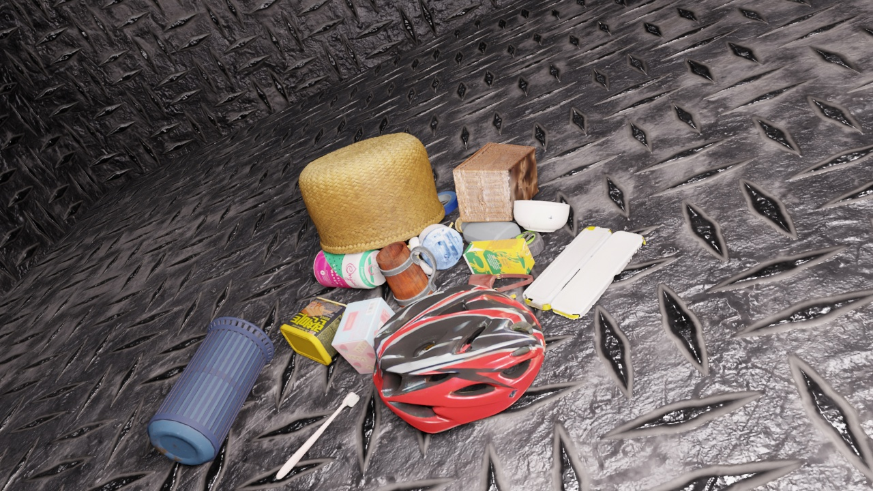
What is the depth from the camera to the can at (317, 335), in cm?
122.6
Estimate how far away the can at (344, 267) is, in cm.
135.7
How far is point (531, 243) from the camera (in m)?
1.168
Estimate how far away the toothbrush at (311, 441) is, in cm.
102.2
